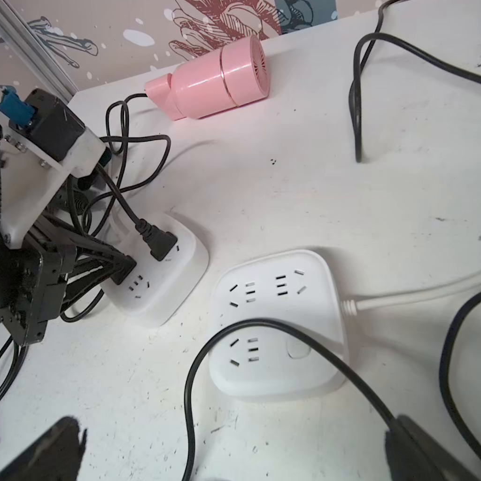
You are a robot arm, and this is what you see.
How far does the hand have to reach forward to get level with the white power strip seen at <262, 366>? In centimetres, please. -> 9.6 cm from the fingertips.
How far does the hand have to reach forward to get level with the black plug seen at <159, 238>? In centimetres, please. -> 21.4 cm from the fingertips.
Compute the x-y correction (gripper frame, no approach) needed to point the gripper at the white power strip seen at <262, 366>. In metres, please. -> In gripper coordinates, pointing the fingers straight at the white power strip seen at <262, 366> calls for a shift of 0.018 m right and 0.071 m down.
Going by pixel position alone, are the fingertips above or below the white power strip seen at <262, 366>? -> The fingertips appear below the white power strip seen at <262, 366> in the photo.
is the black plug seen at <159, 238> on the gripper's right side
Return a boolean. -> False
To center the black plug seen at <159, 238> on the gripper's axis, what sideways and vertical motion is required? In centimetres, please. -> The alignment correction needed for the black plug seen at <159, 238> in the end effector's frame is 7.4 cm left and 3.7 cm down.
